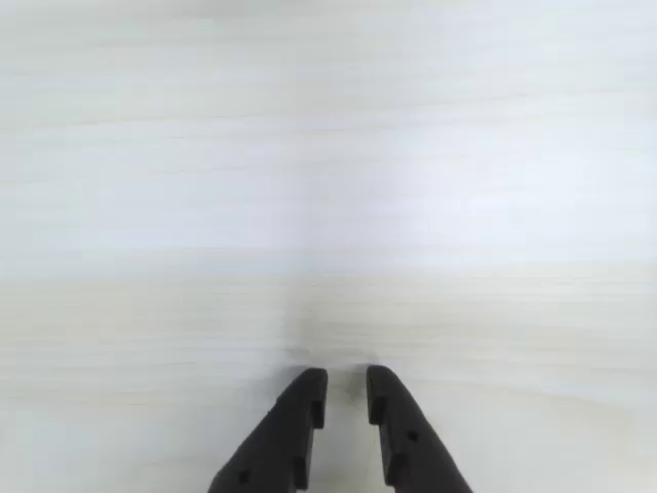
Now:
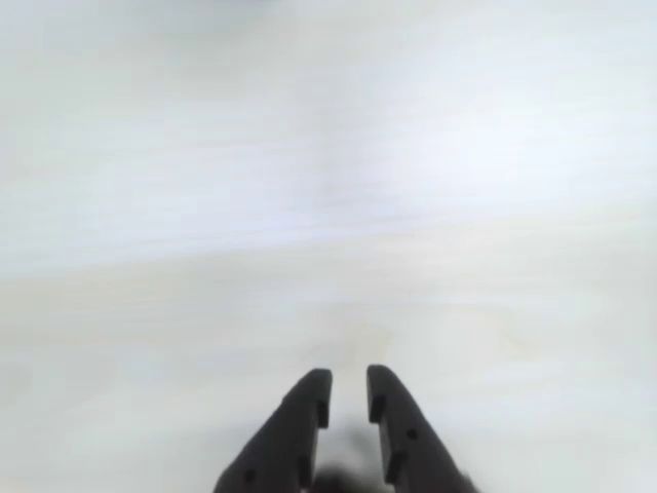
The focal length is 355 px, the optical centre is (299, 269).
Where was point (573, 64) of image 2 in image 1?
out of view
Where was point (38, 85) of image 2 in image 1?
out of view
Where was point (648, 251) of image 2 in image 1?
out of view
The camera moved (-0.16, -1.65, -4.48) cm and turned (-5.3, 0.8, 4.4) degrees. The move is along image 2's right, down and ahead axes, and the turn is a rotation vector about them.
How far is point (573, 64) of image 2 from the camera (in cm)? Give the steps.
In image 1: out of view, so can't triangulate
Depth by eye ≈ 14.7 cm
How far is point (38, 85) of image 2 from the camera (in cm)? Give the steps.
In image 1: out of view, so can't triangulate
Depth by eye ≈ 16.6 cm
